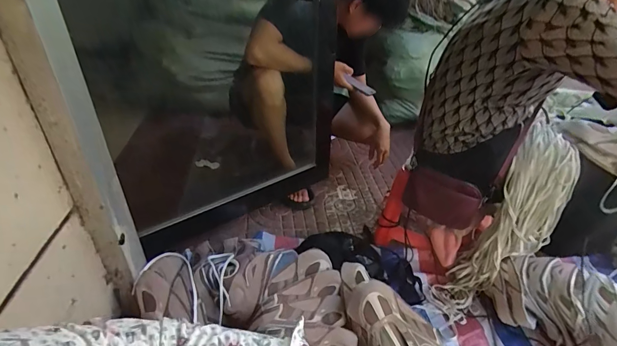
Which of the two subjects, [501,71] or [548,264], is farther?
[548,264]

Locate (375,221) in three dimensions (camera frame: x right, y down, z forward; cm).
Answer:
(25.5, 18.5, 132.4)

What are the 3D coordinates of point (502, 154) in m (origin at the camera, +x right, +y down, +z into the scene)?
(0.488, -0.046, 0.877)

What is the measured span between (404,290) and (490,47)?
0.683m

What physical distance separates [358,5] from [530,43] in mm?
648

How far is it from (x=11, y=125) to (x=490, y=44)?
916mm

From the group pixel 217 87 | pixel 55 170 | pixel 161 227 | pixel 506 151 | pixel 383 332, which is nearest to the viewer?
pixel 55 170

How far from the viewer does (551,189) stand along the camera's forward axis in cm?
84.7

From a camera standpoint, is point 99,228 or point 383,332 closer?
point 99,228

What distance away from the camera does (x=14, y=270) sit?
485mm

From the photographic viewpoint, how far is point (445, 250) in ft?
3.359

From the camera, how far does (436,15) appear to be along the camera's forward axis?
2082 millimetres

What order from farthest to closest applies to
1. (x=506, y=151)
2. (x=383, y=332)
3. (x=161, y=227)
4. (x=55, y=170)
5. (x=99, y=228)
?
(x=161, y=227), (x=506, y=151), (x=383, y=332), (x=99, y=228), (x=55, y=170)

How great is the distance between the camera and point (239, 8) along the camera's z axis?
1.961 m

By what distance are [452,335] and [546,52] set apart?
706 millimetres

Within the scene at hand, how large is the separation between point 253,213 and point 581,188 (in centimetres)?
99.8

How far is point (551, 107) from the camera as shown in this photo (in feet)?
3.298

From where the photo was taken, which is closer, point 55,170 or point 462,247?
point 55,170

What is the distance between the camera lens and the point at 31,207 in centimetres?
52.7

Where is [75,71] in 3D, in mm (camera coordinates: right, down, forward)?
(-380, -166, 570)

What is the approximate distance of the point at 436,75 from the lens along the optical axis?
92.3cm

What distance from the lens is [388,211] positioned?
1.167 metres

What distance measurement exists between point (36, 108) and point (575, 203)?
3.898 feet
